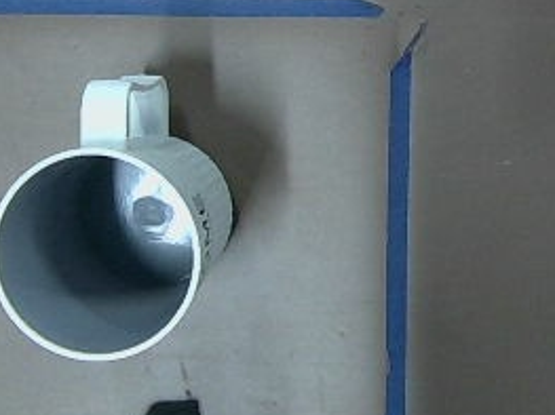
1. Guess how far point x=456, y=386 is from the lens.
0.497 m
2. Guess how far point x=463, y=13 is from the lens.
0.455 m
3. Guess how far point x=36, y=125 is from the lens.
0.493 m
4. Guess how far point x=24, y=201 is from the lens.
0.414 m
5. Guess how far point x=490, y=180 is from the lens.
0.471 m
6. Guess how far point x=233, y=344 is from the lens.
0.507 m
